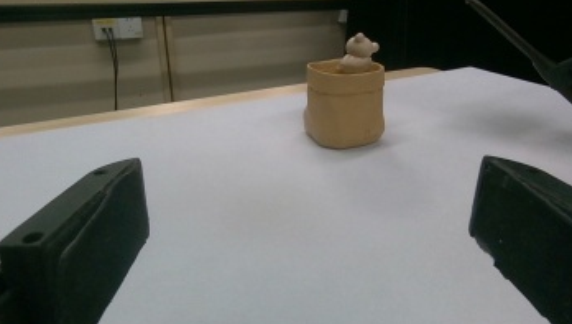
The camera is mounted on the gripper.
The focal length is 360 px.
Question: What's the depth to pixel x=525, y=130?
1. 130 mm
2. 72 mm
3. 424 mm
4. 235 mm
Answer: 3.

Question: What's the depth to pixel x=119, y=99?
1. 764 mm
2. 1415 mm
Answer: 2.

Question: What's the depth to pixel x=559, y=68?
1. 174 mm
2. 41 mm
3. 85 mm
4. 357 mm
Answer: 4.

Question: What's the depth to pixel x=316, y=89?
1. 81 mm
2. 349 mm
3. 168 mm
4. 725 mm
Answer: 2.

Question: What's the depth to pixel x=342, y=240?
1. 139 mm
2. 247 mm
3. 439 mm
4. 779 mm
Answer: 2.

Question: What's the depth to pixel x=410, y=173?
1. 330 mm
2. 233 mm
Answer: 1.

